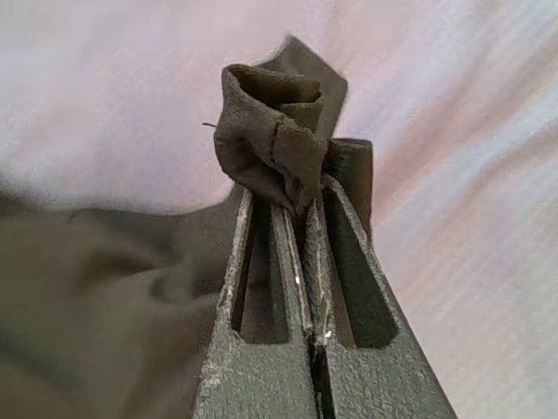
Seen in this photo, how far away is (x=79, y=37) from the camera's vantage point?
323 mm

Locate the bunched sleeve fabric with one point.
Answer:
[271, 127]

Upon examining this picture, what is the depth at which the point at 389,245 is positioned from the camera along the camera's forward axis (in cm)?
30.7

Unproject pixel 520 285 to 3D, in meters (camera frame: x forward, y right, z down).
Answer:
(0.306, 0.140, 0.044)

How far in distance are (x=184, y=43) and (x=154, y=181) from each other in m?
0.091

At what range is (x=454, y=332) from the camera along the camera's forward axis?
11.95 inches

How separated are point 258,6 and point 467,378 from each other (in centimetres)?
25.8

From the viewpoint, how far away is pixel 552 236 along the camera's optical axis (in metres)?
0.309

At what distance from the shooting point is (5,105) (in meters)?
0.322

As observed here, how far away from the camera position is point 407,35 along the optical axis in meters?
0.321

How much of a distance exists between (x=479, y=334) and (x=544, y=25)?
0.192 metres

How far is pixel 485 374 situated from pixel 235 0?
27.2cm

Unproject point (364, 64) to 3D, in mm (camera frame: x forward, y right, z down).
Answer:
(321, 53, -91)

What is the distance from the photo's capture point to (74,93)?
0.323 meters

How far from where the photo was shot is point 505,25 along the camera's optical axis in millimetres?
319
